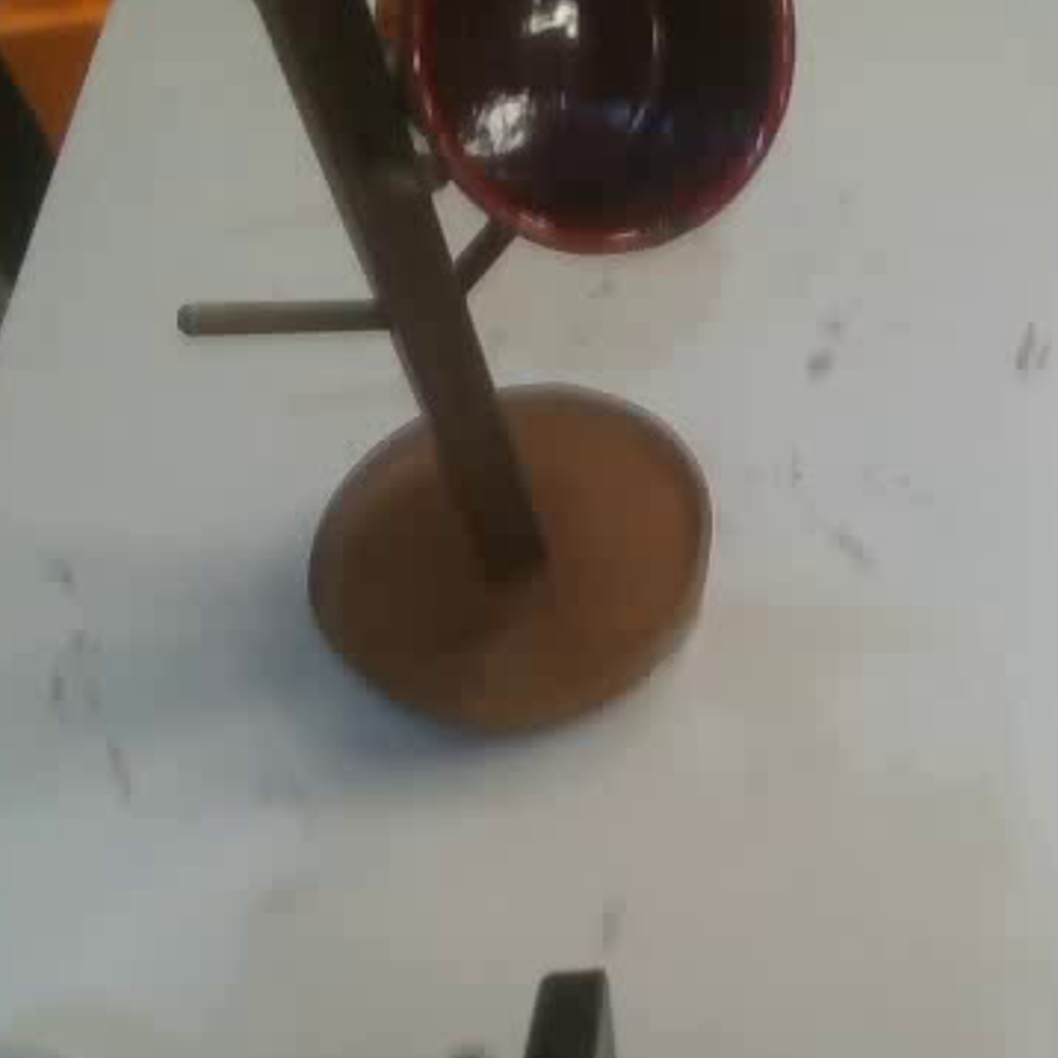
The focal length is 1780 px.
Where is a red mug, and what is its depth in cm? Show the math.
Pixel: (598, 116)
Edge pixels: (424, 122), (778, 122)
Size in the image = 778 − 424 = 354 px
Real size ≈ 9.0 cm
Distance = focal length × real size ÷ size in the image = 1780 × 9.0 ÷ 354 = 45.3 cm
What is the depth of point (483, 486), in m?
0.601
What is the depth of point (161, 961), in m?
0.600
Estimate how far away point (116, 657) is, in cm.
67.4
